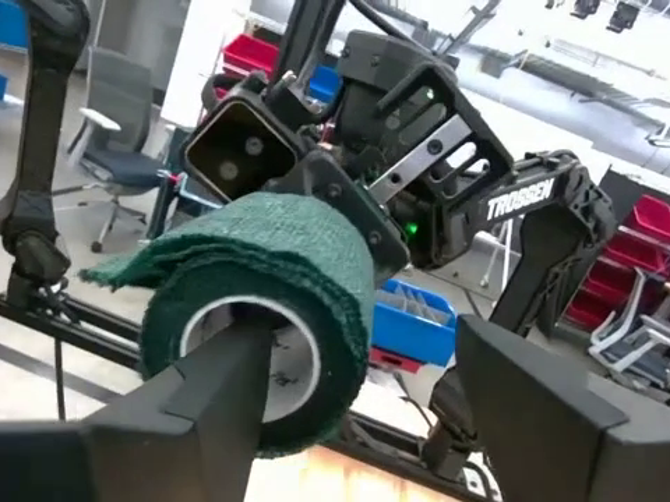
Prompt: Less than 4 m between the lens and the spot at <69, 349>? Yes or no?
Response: Yes.

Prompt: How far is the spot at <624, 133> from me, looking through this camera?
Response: 4.474 m.

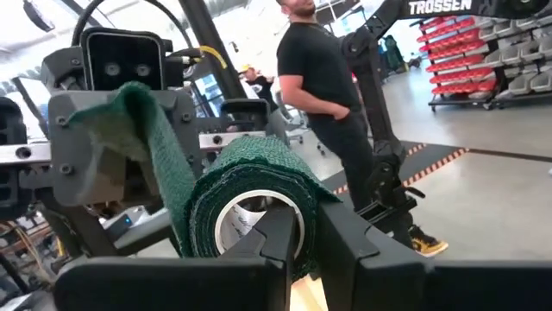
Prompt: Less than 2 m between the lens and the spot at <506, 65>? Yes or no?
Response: No.

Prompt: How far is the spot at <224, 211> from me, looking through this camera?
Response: 0.097 m.

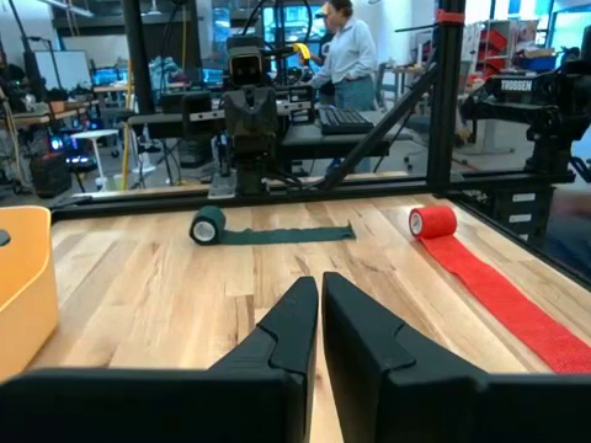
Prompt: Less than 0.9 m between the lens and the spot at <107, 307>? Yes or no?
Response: Yes.

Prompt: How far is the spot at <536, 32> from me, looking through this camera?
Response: 4.613 m.

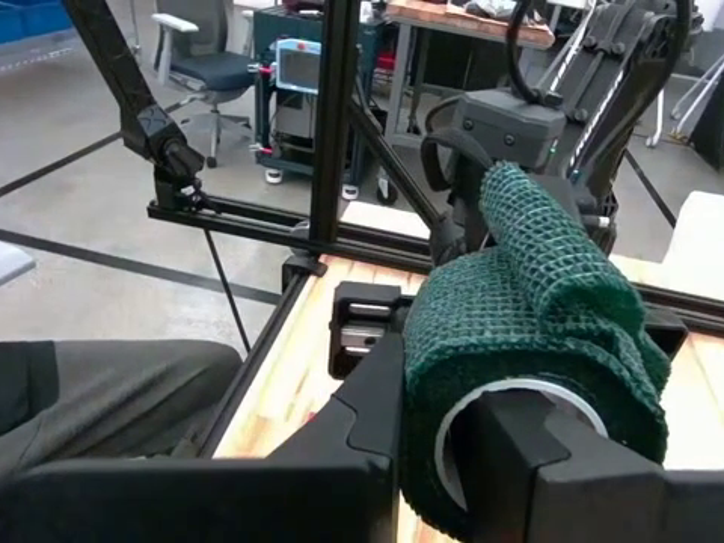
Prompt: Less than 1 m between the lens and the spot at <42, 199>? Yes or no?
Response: No.

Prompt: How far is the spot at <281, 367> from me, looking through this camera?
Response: 0.544 m.

